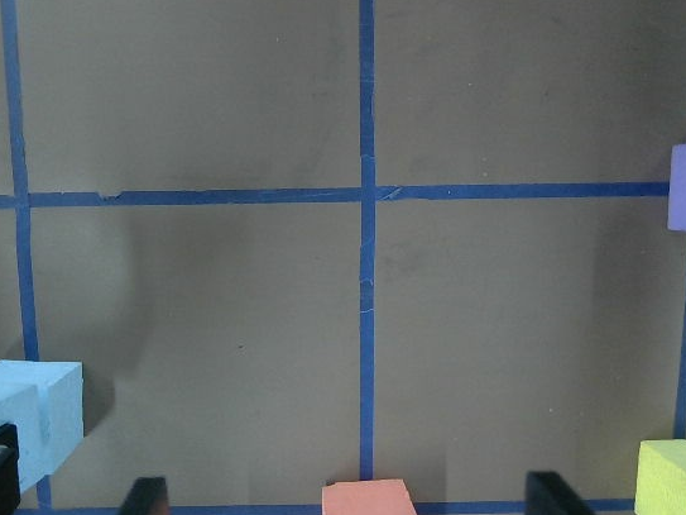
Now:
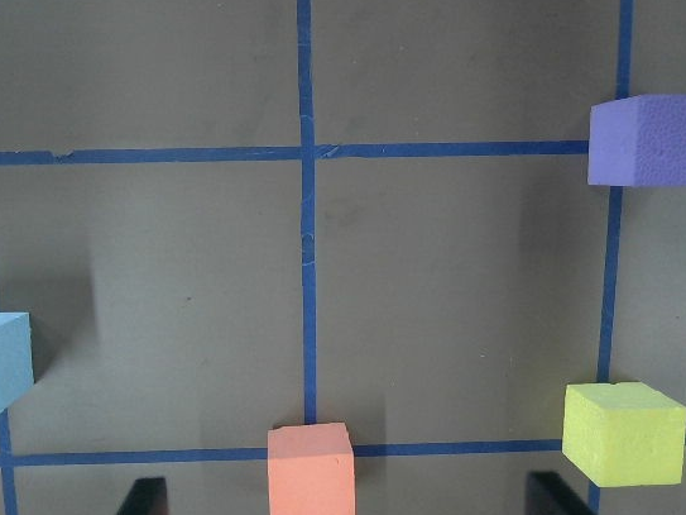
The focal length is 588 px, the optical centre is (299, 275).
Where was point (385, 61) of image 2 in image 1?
[453, 98]
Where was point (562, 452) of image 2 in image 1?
[634, 512]
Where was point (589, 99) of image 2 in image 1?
[670, 138]
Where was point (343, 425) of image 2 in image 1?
[402, 483]
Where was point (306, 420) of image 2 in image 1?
[362, 476]
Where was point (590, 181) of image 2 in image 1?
[670, 226]
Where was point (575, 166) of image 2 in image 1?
[654, 209]
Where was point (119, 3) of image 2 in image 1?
[172, 38]
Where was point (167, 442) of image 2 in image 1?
[214, 497]
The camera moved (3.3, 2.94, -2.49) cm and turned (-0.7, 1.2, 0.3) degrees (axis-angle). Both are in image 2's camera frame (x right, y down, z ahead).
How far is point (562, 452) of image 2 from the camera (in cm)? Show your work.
Match in image 1: (634, 512)
Lens distortion: small
Without the rotation = (634, 512) rotated by (0.7, -1.2, -0.3) degrees = (618, 499)
Shift in x = 618 - 562 = 56 px
Pixels from centre = 618 - 299 = 319 px
Depth = (focal length × move right - pixels from centre × move ahead) / shift = (588 × 3.3 - 319 × (-2.49)) / 56 = (1940.4 - (-794.31)) / 56 = 2734.71 / 56 = 48.8 cm
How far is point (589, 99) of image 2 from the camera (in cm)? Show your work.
Match in image 1: (670, 138)
Lens distortion: small
Without the rotation = (670, 138) rotated by (0.7, -1.2, -0.3) degrees = (653, 130)
Shift in x = 653 - 589 = 64 px
Pixels from centre = 653 - 299 = 354 px
Depth = (focal length × move right - pixels from centre × move ahead) / shift = (588 × 3.3 - 354 × (-2.49)) / 64 = (1940.4 - (-881.46)) / 64 = 2821.86 / 64 = 44.1 cm
